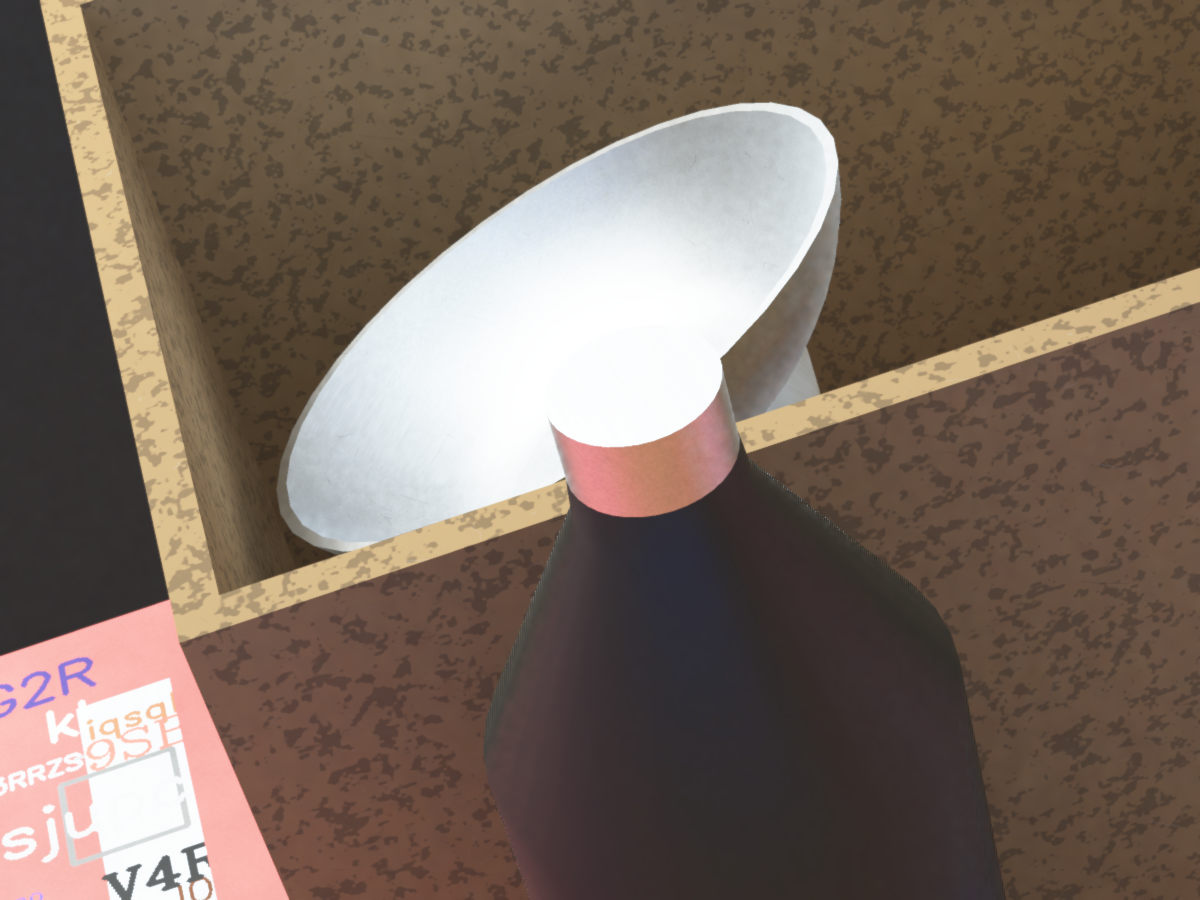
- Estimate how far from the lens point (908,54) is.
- 35.2 inches.
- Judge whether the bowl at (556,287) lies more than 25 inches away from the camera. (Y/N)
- Y.
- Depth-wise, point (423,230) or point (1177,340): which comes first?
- Point (1177,340).
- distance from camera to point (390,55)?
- 33.5 inches.
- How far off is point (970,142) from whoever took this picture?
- 36.2 inches.
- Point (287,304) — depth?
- 35.2 inches.
